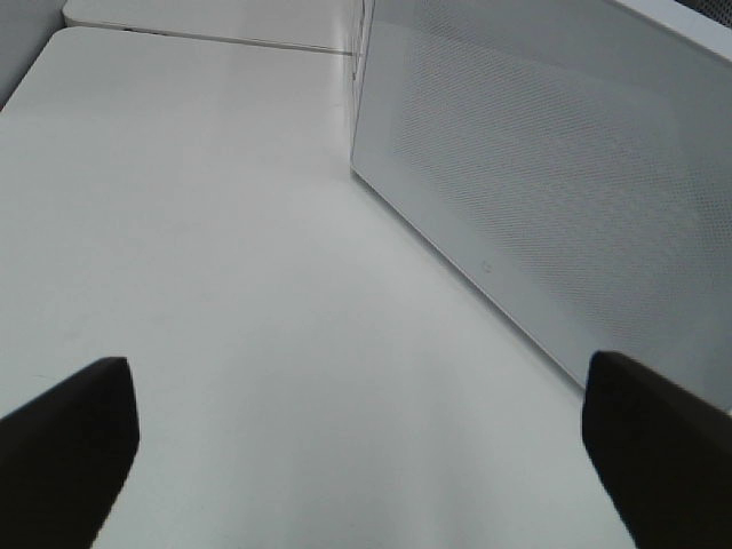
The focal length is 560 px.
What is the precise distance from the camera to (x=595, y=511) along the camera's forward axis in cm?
36.0

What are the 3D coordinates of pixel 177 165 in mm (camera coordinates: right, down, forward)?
(-176, -80, 537)

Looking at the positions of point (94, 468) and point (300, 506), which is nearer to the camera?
point (94, 468)

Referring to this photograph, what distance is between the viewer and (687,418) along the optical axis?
3.55 inches

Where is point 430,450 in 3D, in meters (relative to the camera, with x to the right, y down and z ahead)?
(0.044, 0.133, 0.377)

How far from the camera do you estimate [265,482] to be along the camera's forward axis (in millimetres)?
353

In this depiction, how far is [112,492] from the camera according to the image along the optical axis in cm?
11.1

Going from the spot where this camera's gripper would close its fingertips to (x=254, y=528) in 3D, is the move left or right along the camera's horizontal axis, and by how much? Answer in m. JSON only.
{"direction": "left", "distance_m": 0.064}

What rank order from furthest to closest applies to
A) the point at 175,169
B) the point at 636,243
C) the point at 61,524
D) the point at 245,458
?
the point at 175,169
the point at 245,458
the point at 636,243
the point at 61,524

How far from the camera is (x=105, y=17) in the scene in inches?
27.39

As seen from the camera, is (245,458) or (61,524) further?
(245,458)

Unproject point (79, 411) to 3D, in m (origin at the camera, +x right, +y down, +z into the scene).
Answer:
(-0.049, 0.028, 0.098)

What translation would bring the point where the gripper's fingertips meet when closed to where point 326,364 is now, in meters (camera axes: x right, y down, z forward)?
(-0.027, 0.052, 0.291)

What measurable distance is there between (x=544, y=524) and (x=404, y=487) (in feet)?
0.291

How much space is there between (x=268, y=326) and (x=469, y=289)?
0.167 metres

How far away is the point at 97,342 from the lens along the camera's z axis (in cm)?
40.5

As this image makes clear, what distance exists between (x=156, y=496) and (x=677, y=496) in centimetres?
32.3

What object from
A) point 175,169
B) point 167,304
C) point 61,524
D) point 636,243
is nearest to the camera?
point 61,524

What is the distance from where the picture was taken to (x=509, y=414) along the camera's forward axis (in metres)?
0.395

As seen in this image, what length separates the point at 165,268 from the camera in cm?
45.5

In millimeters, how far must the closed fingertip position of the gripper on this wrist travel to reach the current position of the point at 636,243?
246

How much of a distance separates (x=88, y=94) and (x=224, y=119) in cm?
14.5

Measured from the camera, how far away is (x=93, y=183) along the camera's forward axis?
20.08 inches

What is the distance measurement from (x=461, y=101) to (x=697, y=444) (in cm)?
31.4

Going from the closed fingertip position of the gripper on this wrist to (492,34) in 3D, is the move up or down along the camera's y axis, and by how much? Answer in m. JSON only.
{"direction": "up", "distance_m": 0.156}

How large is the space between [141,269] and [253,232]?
9.5 centimetres

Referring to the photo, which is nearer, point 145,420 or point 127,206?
point 145,420
